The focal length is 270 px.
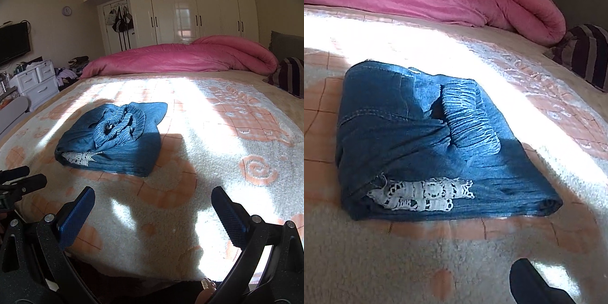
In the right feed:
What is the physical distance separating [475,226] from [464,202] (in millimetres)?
21

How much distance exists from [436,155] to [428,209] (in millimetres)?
39

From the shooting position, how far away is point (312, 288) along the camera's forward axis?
12.4 cm

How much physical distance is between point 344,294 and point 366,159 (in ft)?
0.27

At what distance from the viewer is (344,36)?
45.7cm

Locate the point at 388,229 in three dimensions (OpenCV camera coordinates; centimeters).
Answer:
(-4.5, 5.3, 17.5)

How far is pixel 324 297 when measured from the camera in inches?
4.86

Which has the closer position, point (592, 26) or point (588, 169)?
point (588, 169)

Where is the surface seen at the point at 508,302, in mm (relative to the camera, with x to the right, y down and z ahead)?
(41, 101, 165)

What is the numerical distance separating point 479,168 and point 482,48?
52.2 centimetres

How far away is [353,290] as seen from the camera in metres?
0.13

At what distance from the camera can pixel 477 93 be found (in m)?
0.27

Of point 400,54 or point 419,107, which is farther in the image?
point 400,54

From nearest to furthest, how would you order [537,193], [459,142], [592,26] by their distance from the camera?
[459,142]
[537,193]
[592,26]

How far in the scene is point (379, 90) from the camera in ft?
0.72

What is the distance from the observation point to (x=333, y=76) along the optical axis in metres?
0.31

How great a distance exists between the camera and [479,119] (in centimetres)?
23.8

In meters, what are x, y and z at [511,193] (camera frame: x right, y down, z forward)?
(0.047, 0.034, 0.223)

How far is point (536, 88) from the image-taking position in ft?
1.82

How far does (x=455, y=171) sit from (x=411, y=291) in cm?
8.2

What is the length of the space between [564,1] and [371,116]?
87.33 inches

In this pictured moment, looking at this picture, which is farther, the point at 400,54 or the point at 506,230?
the point at 400,54

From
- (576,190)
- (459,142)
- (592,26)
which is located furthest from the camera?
(592,26)
